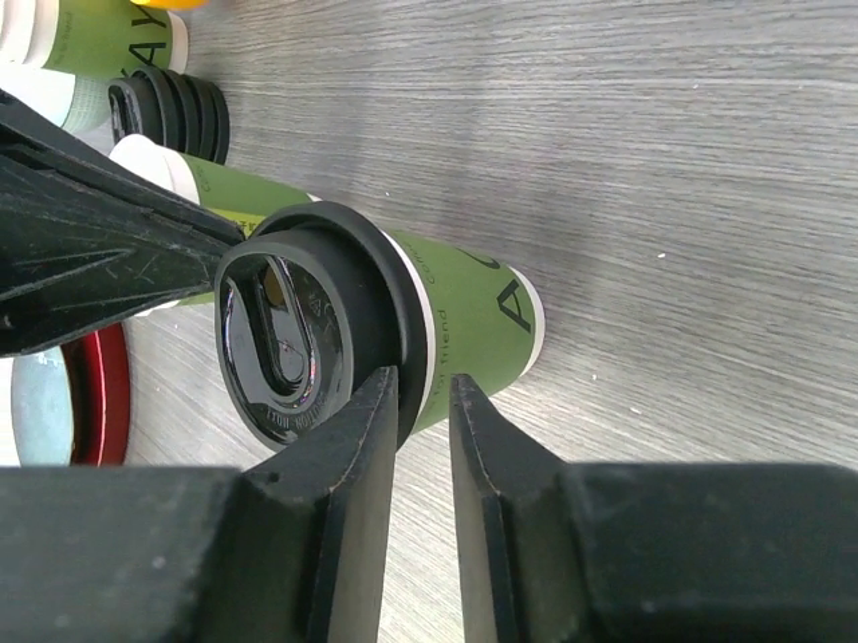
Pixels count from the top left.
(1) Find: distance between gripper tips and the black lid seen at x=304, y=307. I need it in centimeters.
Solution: Around 4.2 cm.
